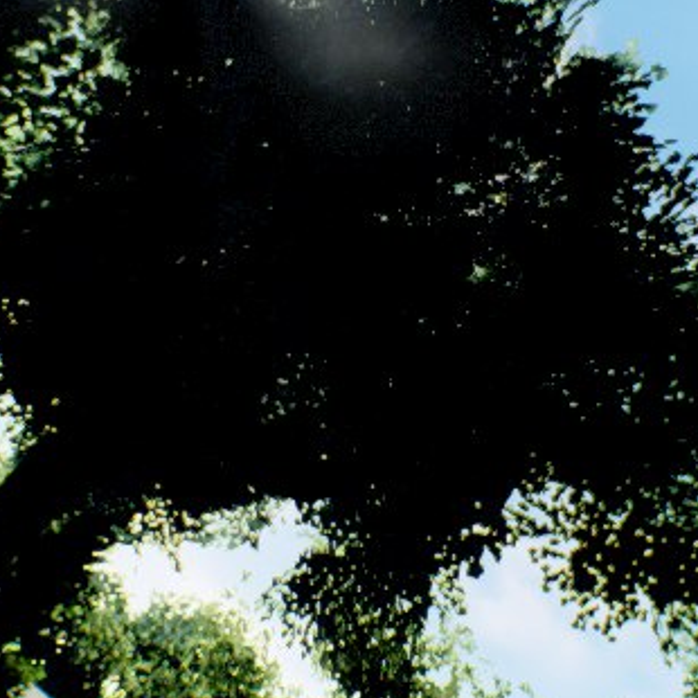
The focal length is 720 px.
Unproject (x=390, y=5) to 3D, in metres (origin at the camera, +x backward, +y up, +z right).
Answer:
(-15.83, 8.08, 0.98)

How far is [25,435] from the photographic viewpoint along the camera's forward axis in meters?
24.1

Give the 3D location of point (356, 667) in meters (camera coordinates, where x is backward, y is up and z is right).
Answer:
(-46.57, -18.60, 0.62)

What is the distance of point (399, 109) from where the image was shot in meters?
17.8

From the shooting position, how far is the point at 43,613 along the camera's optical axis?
47.8 meters

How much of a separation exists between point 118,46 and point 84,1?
4.73ft

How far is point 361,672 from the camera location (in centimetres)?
4636

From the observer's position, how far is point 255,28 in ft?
59.3

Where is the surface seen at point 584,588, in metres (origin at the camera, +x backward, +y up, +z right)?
(-19.71, -6.09, 6.21)

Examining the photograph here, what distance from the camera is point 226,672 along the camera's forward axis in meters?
72.9

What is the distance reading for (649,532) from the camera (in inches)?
727

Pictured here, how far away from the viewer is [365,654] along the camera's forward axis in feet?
140

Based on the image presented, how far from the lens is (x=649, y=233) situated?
1909 cm
